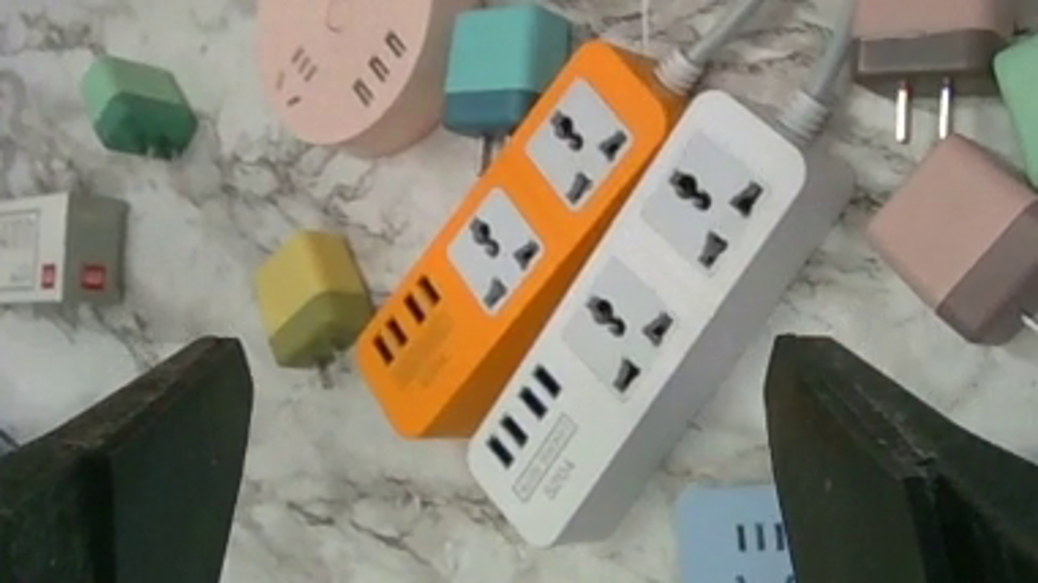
Prompt: Starting at the green plug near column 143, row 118 in the picture, which horizontal direction leads toward the brown adapter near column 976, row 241, left or right? Format: JSON
Response: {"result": "right"}

Prompt: Taking max over x of the image's centre point and the brown adapter, which would be picked, the object or the centre? Format: JSON
Response: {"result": "the object"}

Prompt: Which half of the photo should I crop off to remove the green plug, right or left? Format: JSON
Response: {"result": "left"}

